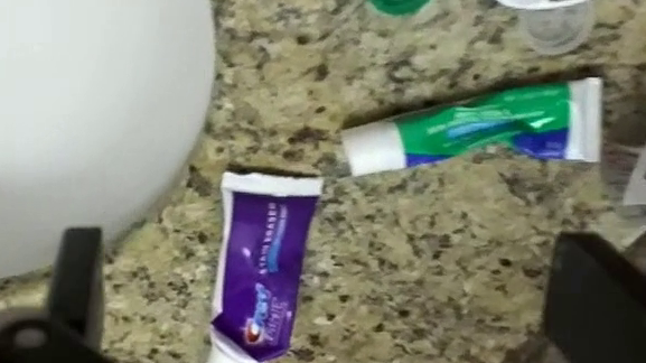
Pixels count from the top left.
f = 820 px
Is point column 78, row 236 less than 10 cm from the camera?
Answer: No.
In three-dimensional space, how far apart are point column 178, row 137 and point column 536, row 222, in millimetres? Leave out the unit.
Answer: 192
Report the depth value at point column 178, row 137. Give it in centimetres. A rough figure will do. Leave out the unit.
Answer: 41
